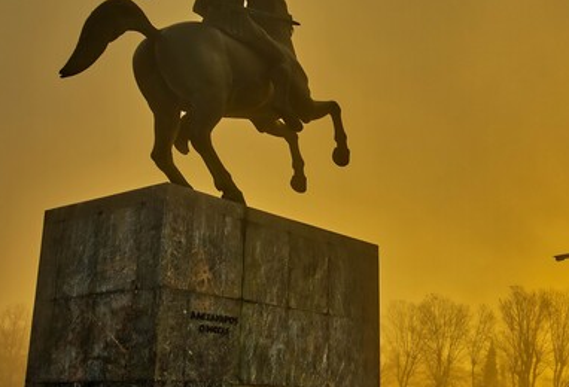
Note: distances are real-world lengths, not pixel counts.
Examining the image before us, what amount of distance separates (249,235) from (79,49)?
3.10 metres

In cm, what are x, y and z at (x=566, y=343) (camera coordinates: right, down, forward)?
(2416, 1285, 6140)

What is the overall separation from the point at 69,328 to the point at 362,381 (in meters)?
4.07

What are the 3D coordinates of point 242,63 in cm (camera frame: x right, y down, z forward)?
(-56, -173, 977)

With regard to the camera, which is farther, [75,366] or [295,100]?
[295,100]

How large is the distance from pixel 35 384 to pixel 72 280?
1248mm

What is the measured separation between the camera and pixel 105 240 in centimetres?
864

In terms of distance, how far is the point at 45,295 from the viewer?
29.9 feet

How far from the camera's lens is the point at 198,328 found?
320 inches

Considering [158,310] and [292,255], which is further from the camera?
[292,255]

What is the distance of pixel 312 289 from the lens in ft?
31.9

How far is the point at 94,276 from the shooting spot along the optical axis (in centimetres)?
859

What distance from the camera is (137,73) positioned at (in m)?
9.63

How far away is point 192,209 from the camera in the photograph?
27.6 ft

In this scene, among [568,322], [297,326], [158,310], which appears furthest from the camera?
[568,322]

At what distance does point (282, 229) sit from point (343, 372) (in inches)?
85.5

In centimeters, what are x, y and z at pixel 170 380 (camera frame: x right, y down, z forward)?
(-116, 192, 771)

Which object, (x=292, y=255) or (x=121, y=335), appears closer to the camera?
(x=121, y=335)

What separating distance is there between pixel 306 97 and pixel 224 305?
3.62 meters

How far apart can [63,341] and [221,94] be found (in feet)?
11.4

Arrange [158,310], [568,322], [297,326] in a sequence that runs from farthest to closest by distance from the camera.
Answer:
[568,322], [297,326], [158,310]

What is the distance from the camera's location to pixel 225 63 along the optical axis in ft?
31.1

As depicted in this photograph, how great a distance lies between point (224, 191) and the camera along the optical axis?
31.3ft
